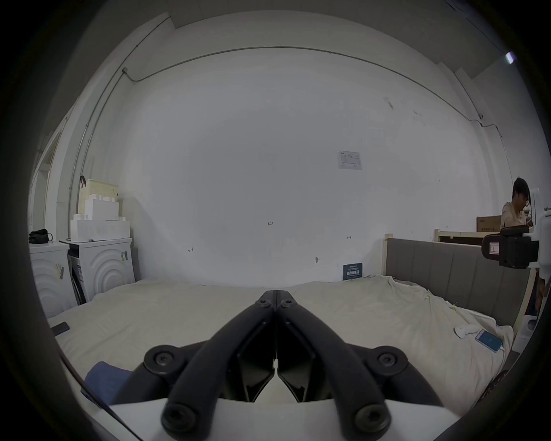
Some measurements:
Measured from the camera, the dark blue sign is 119.0 centimetres away.
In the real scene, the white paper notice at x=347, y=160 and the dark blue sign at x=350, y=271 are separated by 92.5 centimetres, point to point.
